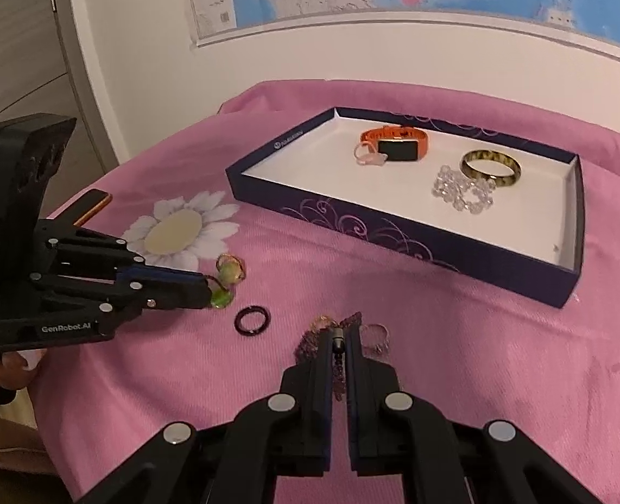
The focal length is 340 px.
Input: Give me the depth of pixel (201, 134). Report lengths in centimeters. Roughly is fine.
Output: Somewhere near 50 centimeters.
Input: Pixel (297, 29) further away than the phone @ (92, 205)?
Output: yes
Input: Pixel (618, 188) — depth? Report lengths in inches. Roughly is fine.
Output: Depth: 9 inches.
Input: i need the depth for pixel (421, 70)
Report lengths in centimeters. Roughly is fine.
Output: It's roughly 39 centimeters from the lens.
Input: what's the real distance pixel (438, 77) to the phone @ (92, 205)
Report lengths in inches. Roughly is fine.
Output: I'd say 19 inches.
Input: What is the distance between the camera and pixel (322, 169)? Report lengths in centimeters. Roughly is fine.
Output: 33 centimeters, roughly.
